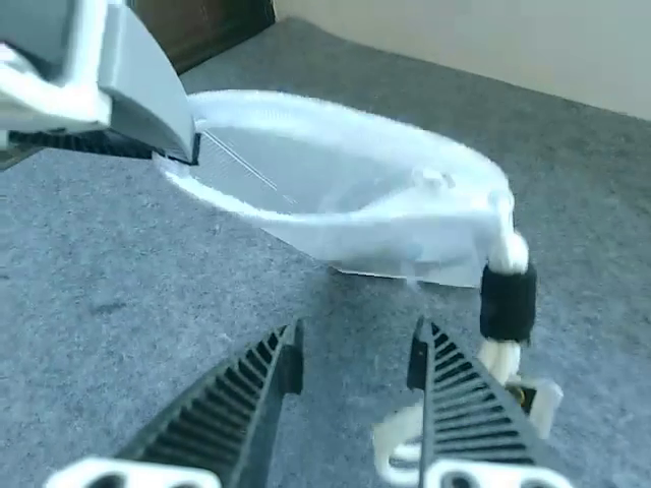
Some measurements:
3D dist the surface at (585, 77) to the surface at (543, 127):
0.061 metres.
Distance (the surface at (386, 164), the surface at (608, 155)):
0.312 metres.
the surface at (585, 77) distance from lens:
0.427 metres.
